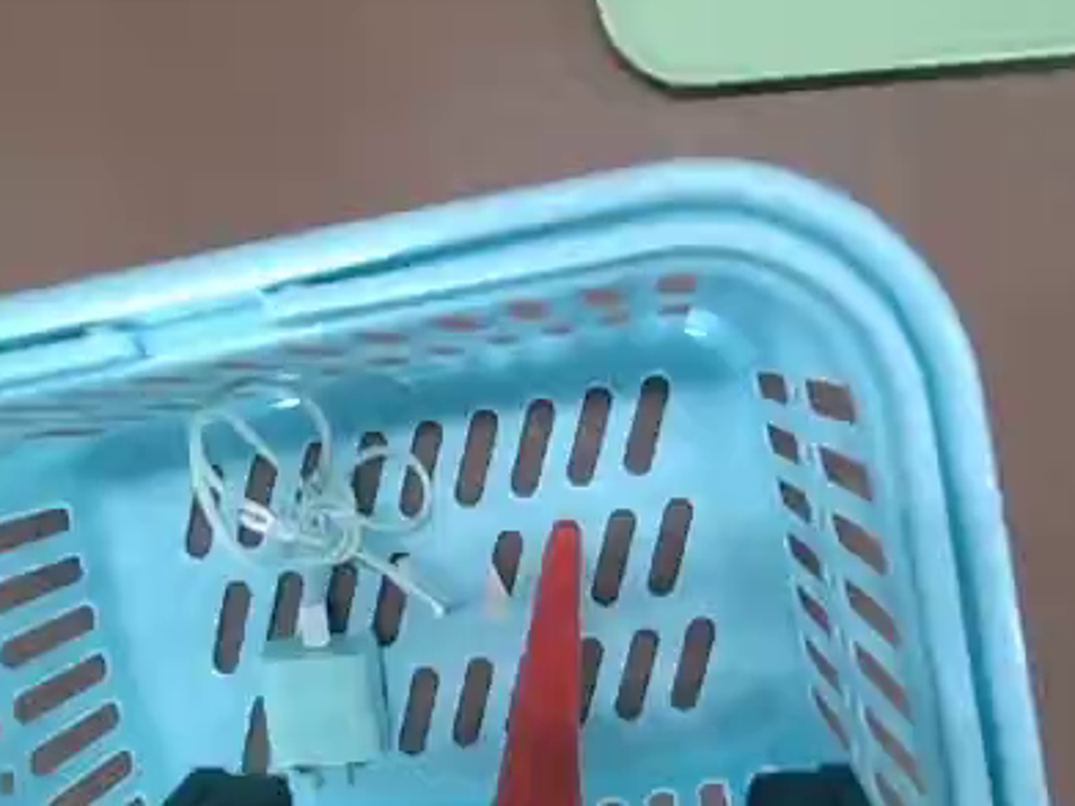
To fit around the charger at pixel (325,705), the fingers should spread 4.4 cm.
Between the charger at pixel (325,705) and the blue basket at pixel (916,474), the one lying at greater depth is the charger.
